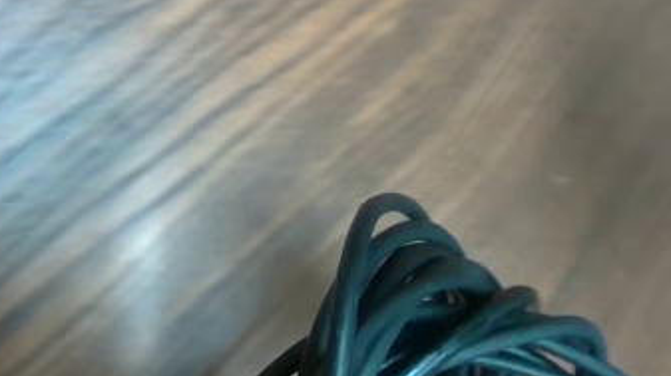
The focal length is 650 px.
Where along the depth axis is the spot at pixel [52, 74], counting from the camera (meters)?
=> roughly 0.170 meters
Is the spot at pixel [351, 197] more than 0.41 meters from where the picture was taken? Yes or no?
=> no
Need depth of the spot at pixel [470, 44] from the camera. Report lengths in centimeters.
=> roughly 23.5 centimeters
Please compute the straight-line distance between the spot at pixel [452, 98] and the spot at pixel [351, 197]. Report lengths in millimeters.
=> roughly 54 millimeters
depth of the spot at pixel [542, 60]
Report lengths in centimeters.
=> roughly 25.0 centimeters
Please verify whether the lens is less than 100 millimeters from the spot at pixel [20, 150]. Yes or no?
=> no
